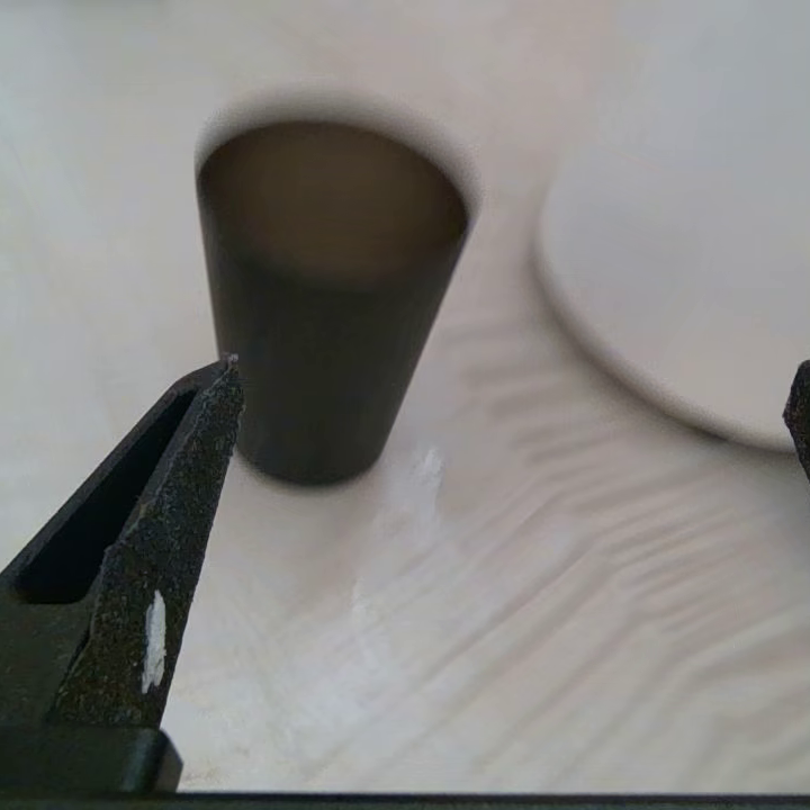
1. How wide is the cup @ (333, 209), for grasping purposes? Measure in centimetres.
I'd put it at 7.3 centimetres.
2. I'm curious how long the cup @ (333, 209) is. Measure in centimetres.
12.6 centimetres or so.
3. What's the range from the camera to the cup @ (333, 209)? Measure in centimetres.
Somewhere near 22.6 centimetres.
